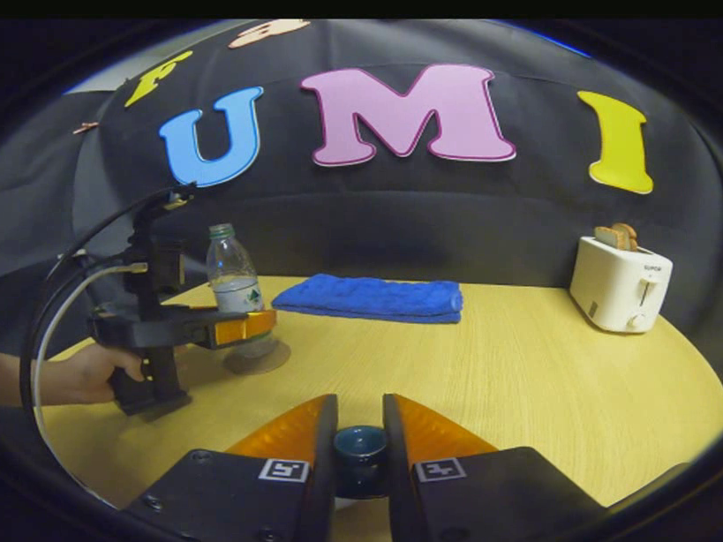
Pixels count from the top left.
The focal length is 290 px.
- d_depth(the spot at pixel (240, 208), the spot at pixel (561, 268)): 11.0 centimeters.
- depth of the spot at pixel (411, 380): 31.6 centimeters.
- the spot at pixel (284, 223) camera depth: 60.8 centimeters.
- depth order the spot at pixel (372, 407) vs the spot at pixel (584, 326) - farther: The spot at pixel (584, 326).
- measured distance the spot at pixel (523, 255) to the spot at pixel (561, 268): 10.3 centimeters.
- depth of the spot at pixel (523, 255): 51.5 centimeters.
